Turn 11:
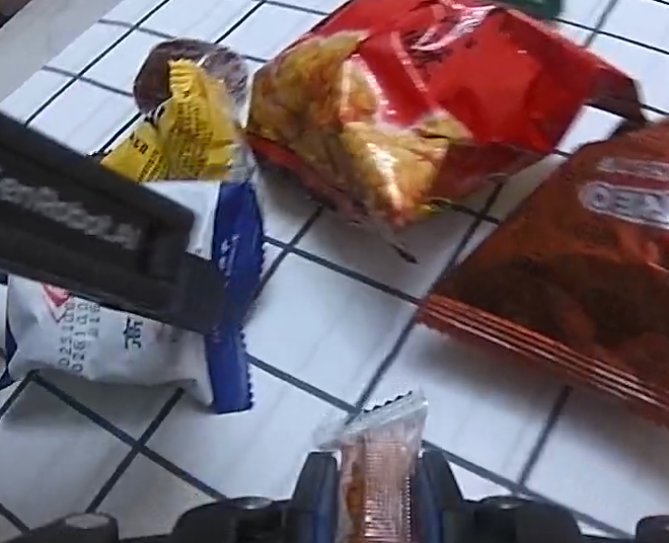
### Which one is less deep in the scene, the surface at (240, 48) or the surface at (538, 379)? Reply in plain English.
The closer one is the surface at (538, 379).

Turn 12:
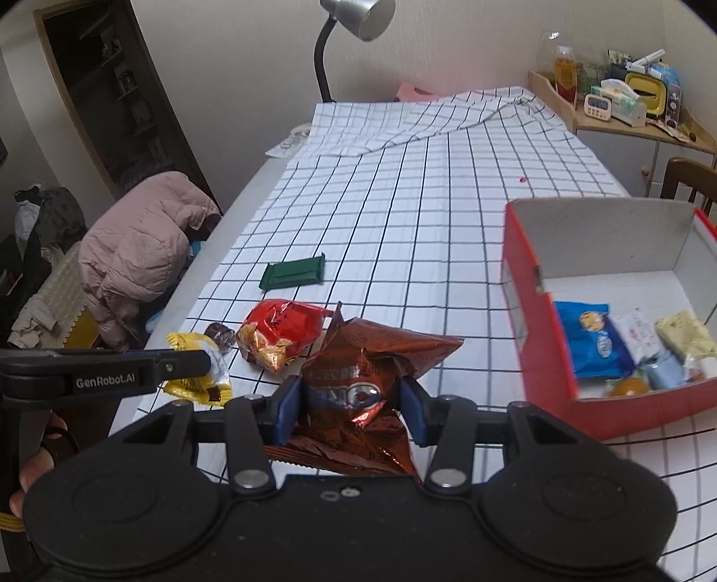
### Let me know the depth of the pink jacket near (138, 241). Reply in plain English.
34.4 inches.

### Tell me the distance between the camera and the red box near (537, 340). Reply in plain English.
9.3 inches.

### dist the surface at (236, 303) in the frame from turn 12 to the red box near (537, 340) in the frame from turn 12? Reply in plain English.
Around 14.8 inches, point to point.

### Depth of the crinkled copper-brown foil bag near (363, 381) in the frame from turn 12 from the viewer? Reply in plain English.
4.9 inches or so.

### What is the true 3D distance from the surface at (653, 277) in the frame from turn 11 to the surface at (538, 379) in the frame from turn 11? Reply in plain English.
I'd say 2.0 inches.

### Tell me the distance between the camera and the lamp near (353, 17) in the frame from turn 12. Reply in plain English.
The lamp near (353, 17) in the frame from turn 12 sits about 21.4 inches away.

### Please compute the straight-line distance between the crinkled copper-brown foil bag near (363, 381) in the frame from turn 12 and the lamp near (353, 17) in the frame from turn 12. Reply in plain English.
Estimated: 31.4 inches.

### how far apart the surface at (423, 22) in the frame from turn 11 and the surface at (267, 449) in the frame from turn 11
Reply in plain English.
Close to 4.8 inches.

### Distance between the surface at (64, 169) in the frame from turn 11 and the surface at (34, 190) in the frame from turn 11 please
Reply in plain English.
Around 0.2 inches.

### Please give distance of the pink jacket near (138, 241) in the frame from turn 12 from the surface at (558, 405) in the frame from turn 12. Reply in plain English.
42.9 inches

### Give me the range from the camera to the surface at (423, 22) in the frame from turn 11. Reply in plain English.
I'd estimate 7.8 inches.

